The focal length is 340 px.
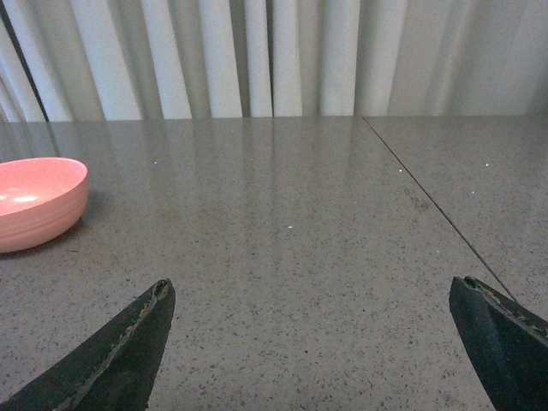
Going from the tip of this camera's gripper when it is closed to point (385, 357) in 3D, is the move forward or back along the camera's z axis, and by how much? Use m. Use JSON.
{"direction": "forward", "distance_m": 0.122}

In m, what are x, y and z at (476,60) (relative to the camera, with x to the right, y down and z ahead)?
(0.415, -0.307, 0.694)

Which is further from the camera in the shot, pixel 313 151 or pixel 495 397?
pixel 313 151

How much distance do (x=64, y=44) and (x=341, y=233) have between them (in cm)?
68.8

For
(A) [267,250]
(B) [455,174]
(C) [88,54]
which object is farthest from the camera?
(C) [88,54]

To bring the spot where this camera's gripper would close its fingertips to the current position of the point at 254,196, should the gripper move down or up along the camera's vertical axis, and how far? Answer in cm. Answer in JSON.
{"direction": "up", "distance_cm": 3.9}

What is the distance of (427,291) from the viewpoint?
27.4 centimetres

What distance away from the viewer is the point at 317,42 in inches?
26.88

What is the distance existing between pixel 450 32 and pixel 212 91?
49.3 centimetres

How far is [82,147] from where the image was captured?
0.583m

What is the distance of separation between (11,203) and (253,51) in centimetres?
48.7

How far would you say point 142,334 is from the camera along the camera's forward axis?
3.13 inches

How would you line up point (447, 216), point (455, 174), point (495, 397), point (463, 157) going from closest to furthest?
1. point (495, 397)
2. point (447, 216)
3. point (455, 174)
4. point (463, 157)

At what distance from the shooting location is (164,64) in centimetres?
67.6

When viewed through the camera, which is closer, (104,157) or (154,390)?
(154,390)

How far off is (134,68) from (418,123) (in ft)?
1.920

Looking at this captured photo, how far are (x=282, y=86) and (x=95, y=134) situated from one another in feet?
1.234

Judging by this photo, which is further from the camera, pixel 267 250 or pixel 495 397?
pixel 267 250

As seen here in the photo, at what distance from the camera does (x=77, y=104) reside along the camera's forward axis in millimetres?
736

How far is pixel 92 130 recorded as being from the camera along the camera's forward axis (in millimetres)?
663

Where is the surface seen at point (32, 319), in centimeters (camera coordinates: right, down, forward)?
(-18.2, 8.3, 25.3)

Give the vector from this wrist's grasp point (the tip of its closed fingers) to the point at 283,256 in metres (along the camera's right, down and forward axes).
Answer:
(0.001, 0.021, 0.215)

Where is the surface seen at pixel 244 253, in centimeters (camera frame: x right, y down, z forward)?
(-2.8, 4.1, 32.1)

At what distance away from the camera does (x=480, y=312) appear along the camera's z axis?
86 mm

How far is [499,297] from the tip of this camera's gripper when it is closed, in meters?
0.052

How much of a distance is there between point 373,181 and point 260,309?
0.862 feet

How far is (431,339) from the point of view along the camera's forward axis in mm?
234
